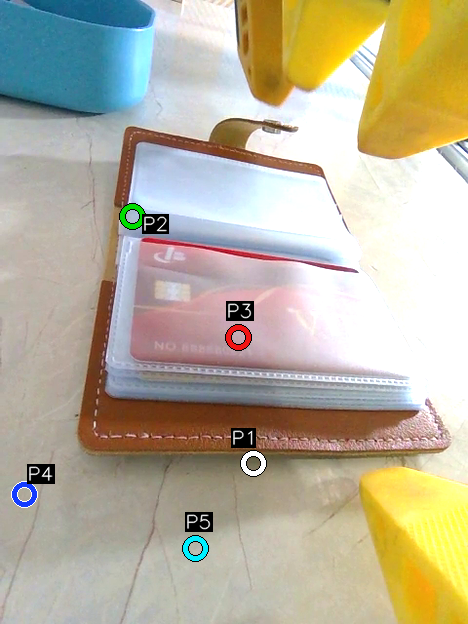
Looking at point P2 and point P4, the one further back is point P2.
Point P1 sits 9.9 cm from the camera.
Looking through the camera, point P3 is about 11.0 cm away.
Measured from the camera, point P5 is 8.3 cm away.
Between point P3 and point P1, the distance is 3.4 cm.
